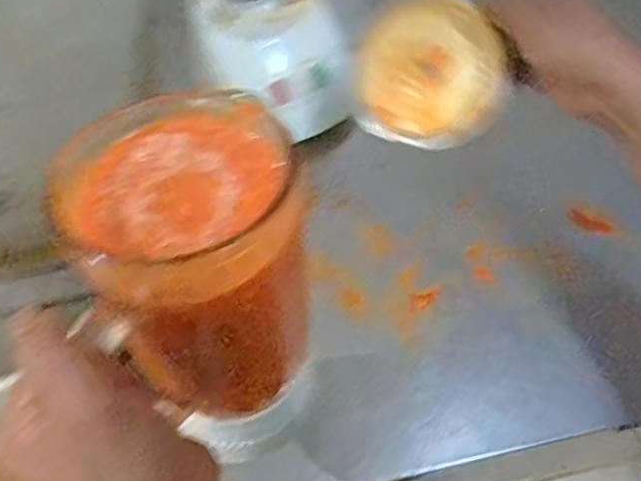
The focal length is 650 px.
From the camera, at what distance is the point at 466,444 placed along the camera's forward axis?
0.560 m

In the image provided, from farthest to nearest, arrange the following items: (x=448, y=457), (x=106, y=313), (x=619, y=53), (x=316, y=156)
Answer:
(x=316, y=156) → (x=448, y=457) → (x=619, y=53) → (x=106, y=313)

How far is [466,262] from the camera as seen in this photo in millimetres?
629

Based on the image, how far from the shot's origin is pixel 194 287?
0.301m

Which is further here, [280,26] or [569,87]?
[280,26]

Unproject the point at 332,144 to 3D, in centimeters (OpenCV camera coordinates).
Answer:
(1.3, -10.0, 66.3)

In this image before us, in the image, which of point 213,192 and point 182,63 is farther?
point 182,63

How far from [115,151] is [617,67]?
31.0 cm

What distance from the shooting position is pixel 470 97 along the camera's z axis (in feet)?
1.621

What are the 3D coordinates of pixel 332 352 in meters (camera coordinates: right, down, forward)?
(0.012, 0.104, 0.607)

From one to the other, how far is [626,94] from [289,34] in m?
0.376

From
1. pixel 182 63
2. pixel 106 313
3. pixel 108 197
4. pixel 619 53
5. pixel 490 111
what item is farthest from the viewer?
pixel 182 63

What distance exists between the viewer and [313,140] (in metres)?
0.657

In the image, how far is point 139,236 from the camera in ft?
1.033

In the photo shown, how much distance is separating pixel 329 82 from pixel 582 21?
28.5cm

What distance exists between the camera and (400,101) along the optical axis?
51.4 cm

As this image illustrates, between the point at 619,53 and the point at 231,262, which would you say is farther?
the point at 619,53

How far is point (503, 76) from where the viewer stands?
1.565ft

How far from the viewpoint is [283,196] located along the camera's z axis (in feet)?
0.974

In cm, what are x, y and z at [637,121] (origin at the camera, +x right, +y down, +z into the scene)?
(20.7, -7.8, 41.4)

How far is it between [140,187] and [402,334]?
0.338 meters

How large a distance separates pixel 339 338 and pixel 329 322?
0.017 metres

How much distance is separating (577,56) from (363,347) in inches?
12.33
